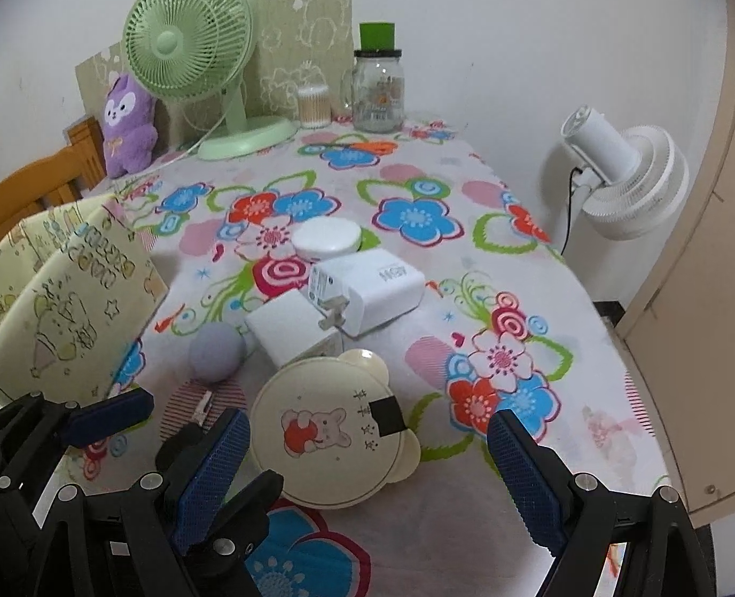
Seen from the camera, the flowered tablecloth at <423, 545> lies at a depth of 0.12 metres.
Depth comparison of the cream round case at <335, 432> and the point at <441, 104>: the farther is the point at <441, 104>.
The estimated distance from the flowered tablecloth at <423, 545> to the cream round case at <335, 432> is 0.07 metres.
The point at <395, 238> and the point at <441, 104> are 0.47 metres apart.
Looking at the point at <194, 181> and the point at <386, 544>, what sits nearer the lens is the point at <386, 544>.
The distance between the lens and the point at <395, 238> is 0.27 metres.
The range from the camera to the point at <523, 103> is 0.56 metres.
